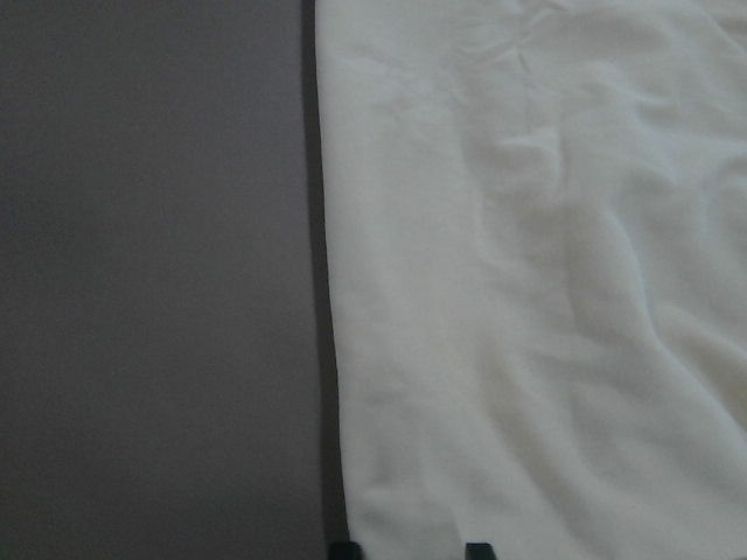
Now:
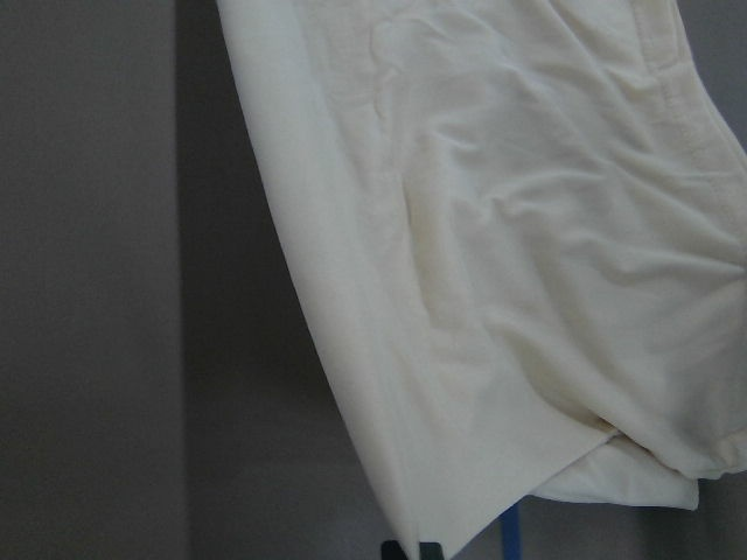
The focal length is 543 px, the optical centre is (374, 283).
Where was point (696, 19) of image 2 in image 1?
out of view
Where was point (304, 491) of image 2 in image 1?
out of view
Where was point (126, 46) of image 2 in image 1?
[245, 142]
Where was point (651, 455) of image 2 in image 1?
out of view
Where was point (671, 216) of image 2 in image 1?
out of view
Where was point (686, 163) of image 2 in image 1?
out of view
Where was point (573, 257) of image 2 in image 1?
out of view
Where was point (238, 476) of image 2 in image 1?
out of view
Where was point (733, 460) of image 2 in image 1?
out of view
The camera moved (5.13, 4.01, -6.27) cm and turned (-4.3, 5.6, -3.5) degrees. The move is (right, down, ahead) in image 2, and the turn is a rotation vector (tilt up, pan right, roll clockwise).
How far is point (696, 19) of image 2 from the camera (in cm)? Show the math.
In image 1: out of view, so can't triangulate
Estimated depth ≈ 36.6 cm
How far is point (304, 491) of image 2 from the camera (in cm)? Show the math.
In image 1: out of view, so can't triangulate
Estimated depth ≈ 23.3 cm
